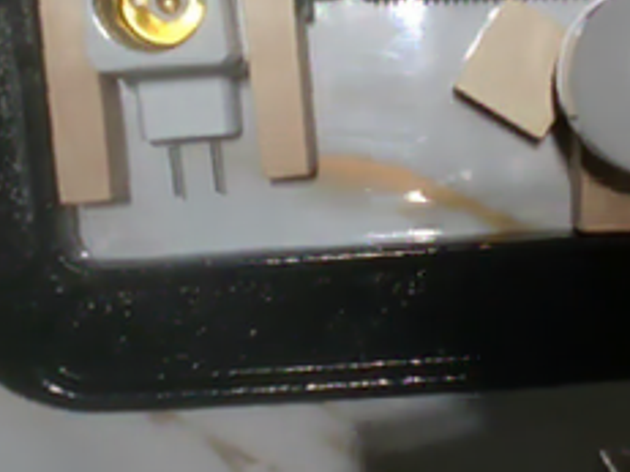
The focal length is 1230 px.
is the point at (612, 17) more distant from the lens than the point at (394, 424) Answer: No
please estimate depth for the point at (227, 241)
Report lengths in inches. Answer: Approximately 15.0 inches
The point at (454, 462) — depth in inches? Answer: Approximately 15.1 inches
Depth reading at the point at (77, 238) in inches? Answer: Approximately 15.0 inches
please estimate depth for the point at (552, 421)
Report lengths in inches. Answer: Approximately 15.0 inches
